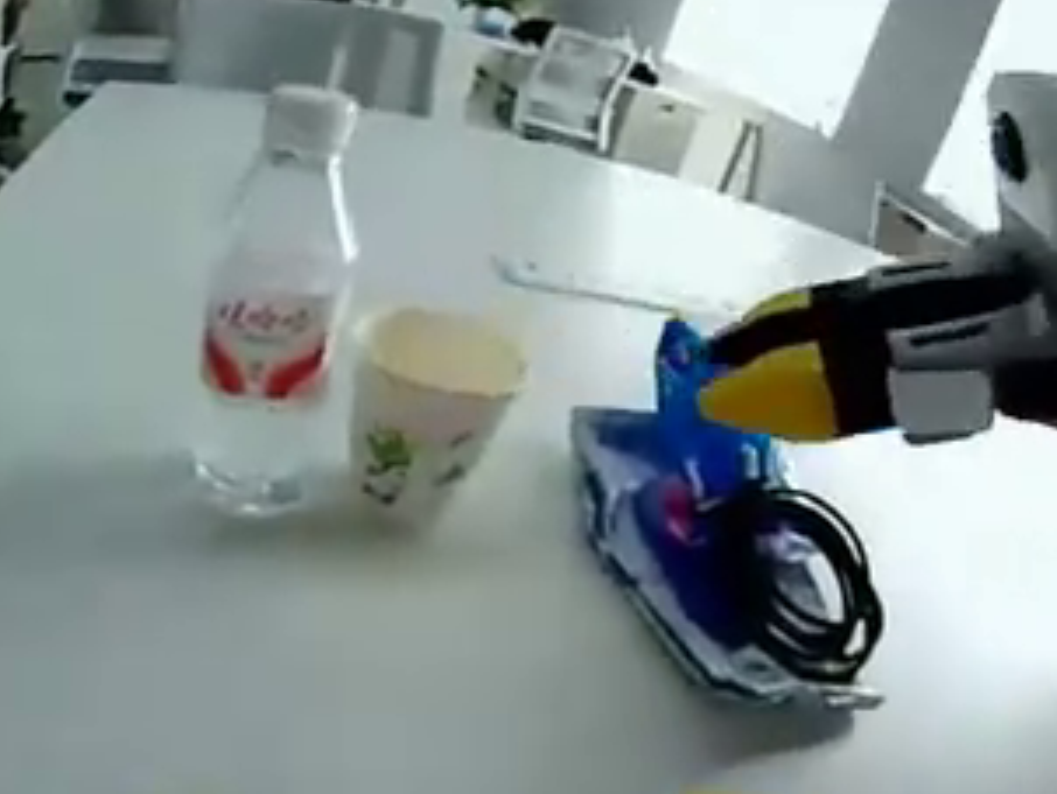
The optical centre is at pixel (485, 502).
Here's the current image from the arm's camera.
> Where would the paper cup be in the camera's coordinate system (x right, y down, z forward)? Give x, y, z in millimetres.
(-25, -26, 286)
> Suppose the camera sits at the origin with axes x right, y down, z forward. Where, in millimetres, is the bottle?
(-70, -67, 241)
